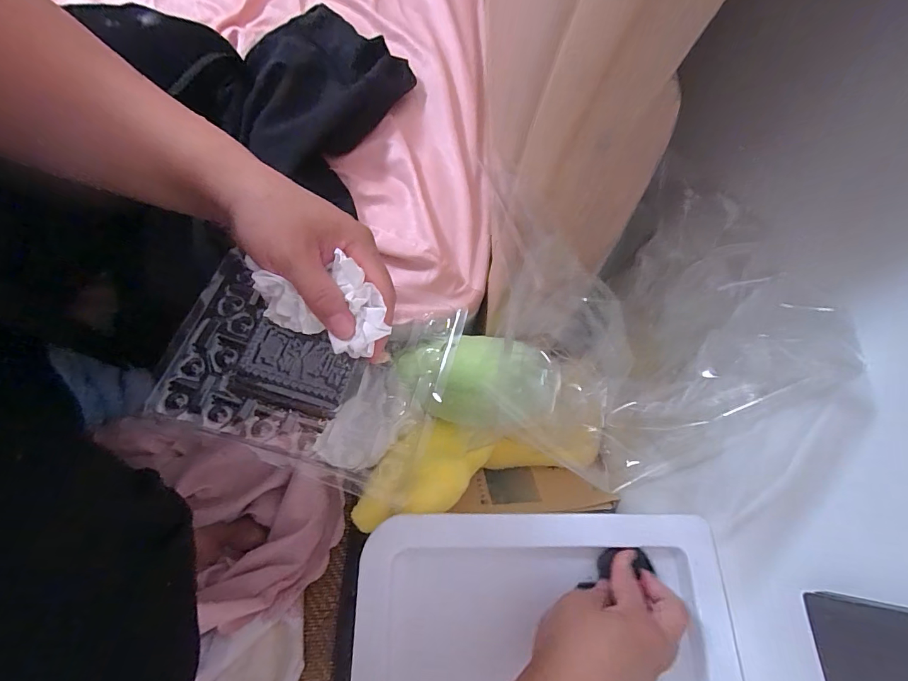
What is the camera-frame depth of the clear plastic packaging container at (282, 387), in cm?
28.1
